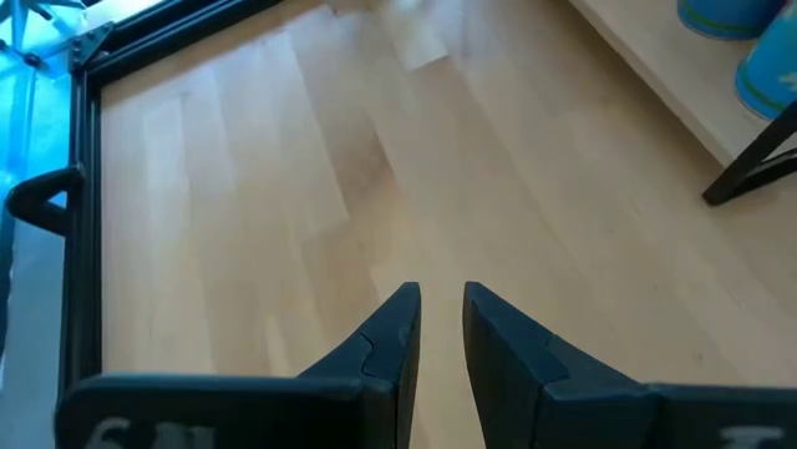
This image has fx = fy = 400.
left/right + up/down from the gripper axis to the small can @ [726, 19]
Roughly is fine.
right 20 cm / up 10 cm
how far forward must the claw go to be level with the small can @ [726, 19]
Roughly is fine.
20 cm
